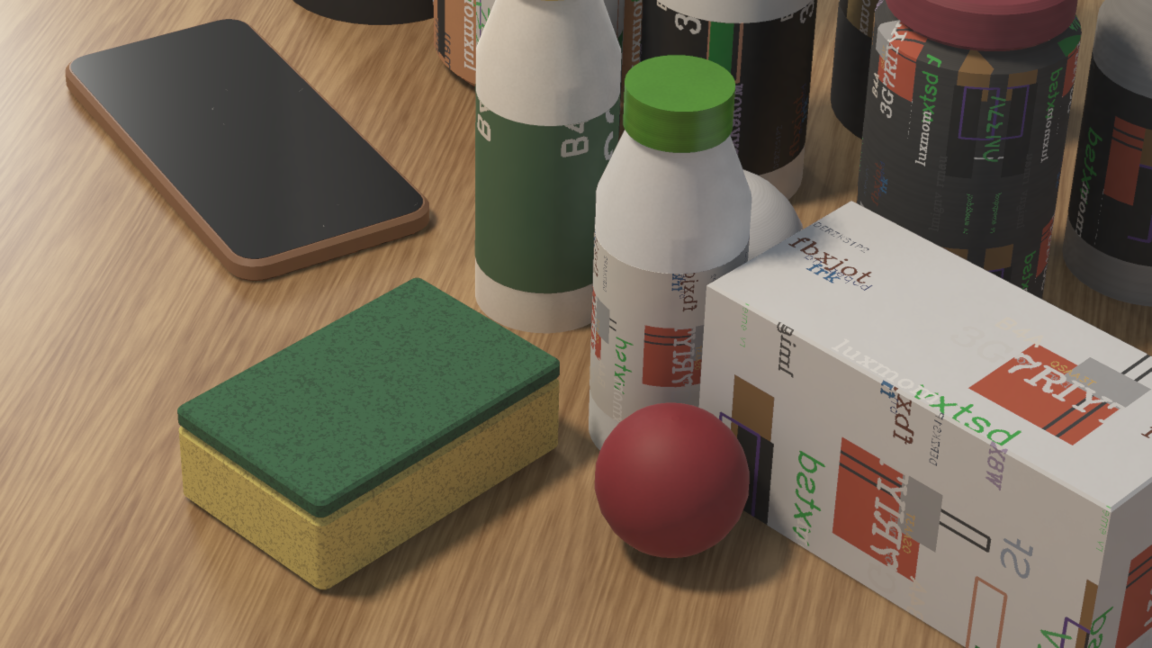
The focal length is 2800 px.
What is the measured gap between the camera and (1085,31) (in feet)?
3.364

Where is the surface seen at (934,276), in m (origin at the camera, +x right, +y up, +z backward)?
(0.099, 0.013, -0.770)

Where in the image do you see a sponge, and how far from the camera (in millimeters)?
[368, 430], 769 millimeters

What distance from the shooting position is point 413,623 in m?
0.753

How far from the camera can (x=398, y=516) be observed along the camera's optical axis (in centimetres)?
77.0

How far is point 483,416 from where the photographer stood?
0.780m

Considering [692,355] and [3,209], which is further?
[3,209]

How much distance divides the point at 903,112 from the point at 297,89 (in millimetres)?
242

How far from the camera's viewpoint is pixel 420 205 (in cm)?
90.5

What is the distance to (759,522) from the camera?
792 millimetres

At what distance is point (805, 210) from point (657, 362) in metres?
0.156

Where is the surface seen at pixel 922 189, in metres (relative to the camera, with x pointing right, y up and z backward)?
(0.102, 0.040, -0.823)

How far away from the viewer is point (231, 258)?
2.888 ft

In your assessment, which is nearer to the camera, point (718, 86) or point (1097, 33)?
point (718, 86)

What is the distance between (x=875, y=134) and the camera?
32.70 inches

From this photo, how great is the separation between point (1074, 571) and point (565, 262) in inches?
8.19

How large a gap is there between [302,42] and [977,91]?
0.978 ft

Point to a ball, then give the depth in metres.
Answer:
(671, 480), 0.751 metres

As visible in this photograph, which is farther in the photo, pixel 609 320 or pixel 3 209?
pixel 3 209
